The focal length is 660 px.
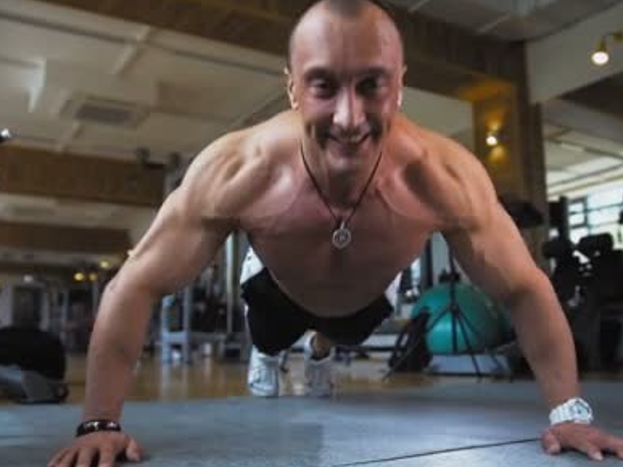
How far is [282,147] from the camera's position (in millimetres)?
1360

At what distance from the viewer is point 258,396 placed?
2611 millimetres

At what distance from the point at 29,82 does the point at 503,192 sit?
472 cm

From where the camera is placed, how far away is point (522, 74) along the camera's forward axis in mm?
5966

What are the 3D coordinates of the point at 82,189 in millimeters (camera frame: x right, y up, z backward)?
(-3065, 594, -8834)

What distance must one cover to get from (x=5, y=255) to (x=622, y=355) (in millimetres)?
14776

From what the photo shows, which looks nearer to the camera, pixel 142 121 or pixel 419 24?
pixel 419 24

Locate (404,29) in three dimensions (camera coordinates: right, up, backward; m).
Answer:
(0.74, 1.61, -5.23)

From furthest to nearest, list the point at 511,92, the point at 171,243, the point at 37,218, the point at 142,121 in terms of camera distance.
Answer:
the point at 37,218 > the point at 142,121 > the point at 511,92 > the point at 171,243

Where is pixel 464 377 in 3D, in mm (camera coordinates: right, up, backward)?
(923, -870, -4003)

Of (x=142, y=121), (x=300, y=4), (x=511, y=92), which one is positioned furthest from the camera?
(x=142, y=121)

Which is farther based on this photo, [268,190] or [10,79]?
[10,79]

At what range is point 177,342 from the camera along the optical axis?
6.45 meters

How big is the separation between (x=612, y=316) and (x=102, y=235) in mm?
11065

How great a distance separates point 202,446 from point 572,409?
737mm

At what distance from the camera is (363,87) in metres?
1.15

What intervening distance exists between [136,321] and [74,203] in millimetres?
11117

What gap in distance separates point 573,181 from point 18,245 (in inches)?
409

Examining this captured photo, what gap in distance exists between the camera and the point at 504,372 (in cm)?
376

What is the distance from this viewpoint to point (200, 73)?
646 centimetres

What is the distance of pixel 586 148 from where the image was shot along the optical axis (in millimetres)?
7303

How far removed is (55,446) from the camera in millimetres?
1374
